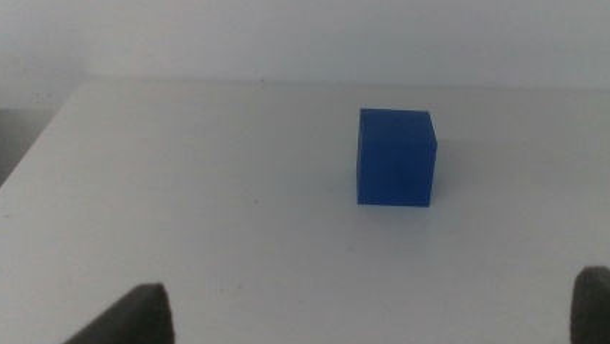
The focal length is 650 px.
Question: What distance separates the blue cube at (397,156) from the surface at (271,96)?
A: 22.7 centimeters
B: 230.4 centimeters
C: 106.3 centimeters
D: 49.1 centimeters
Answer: A

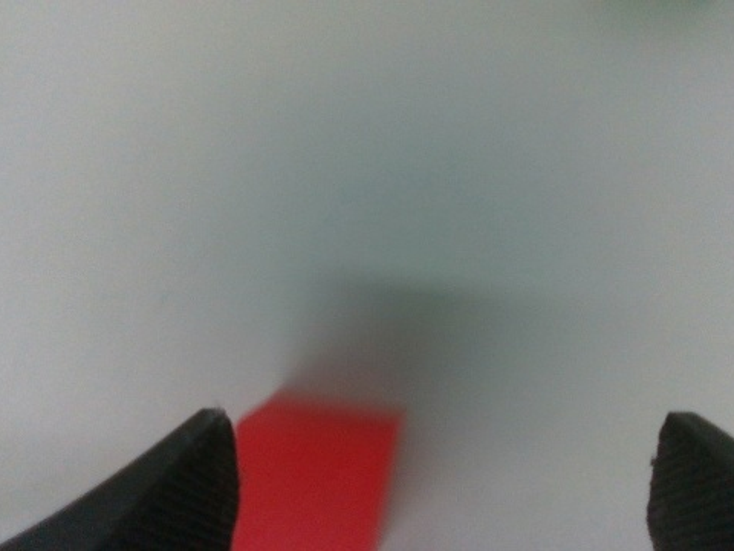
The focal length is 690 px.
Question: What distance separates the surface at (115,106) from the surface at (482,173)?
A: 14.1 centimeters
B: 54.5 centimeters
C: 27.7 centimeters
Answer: A

